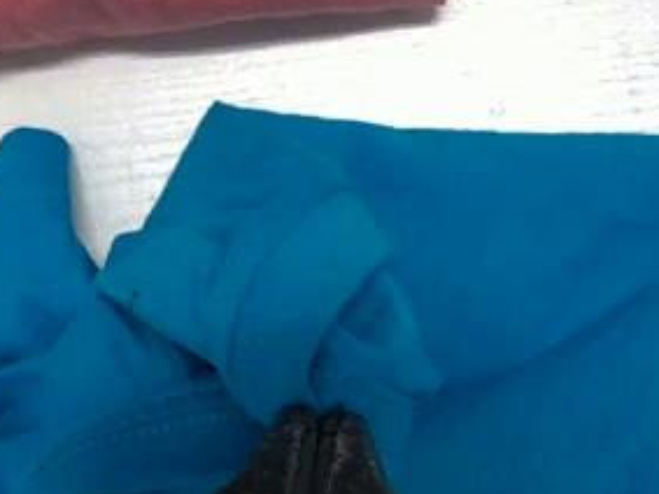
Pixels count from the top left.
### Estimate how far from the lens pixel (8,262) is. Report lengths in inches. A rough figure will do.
9 in.

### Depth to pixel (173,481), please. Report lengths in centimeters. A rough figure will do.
20 cm.

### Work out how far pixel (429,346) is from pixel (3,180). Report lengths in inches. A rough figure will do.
4 in.

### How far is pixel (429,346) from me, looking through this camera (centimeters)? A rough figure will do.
22 cm.

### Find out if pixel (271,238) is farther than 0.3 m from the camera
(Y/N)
N.

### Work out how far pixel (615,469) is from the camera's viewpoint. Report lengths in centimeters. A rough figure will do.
21 cm.

